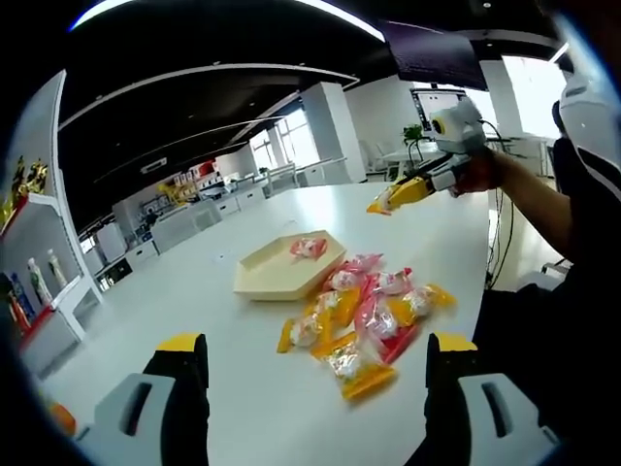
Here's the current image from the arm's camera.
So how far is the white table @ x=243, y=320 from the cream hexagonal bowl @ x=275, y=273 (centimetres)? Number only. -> 11.9
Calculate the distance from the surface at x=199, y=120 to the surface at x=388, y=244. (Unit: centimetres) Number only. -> 499.7
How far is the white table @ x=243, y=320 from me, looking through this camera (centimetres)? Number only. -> 27.9
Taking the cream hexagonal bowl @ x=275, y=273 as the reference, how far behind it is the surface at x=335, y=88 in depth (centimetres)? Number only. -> 328.2
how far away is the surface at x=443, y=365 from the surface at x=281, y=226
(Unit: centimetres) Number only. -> 62.7
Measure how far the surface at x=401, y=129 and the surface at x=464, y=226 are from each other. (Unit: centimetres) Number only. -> 458.0
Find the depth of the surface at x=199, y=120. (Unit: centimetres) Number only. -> 354.8
